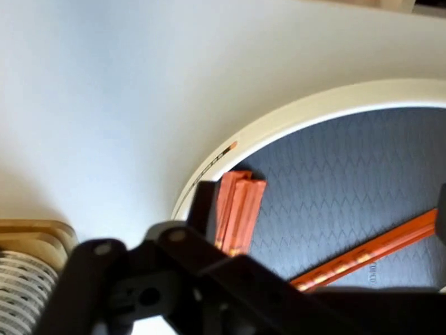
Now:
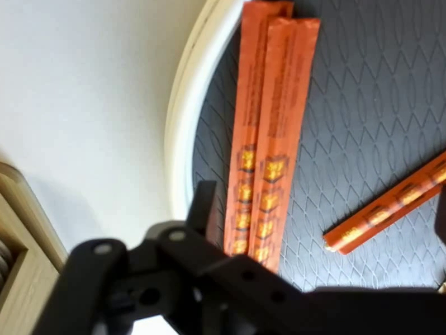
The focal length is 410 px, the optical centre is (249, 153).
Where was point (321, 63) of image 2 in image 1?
[266, 201]
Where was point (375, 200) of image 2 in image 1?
[299, 277]
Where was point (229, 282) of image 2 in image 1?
on the gripper
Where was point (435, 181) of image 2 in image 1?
[335, 272]
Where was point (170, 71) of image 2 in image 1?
[178, 188]
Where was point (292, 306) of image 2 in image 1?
on the gripper
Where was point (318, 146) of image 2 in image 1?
[263, 243]
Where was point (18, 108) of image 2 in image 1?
[82, 195]
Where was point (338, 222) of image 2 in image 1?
hidden
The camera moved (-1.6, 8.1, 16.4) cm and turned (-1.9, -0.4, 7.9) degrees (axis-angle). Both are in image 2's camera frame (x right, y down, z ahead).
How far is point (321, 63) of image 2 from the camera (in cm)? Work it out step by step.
Match in image 1: (266, 201)
Lens distortion: small
Corrected for the turn = (266, 201) rotated by (1.9, 0.4, -7.9) degrees = (274, 184)
Disparity in y = 184 - 63 = 121 px
Pixels from centre = 184 - 153 = 31 px
Depth = (focal length × move down - pixels from centre × move ahead) / disparity = (410 × 8.1 - 31 × 16.4) / 121 = (3321 - 508.4) / 121 = 2812.6 / 121 = 23.2 cm
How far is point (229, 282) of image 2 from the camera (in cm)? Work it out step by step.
Match in image 1: it moves with the camera, so can't triangulate
Estimated depth ≈ 8.9 cm
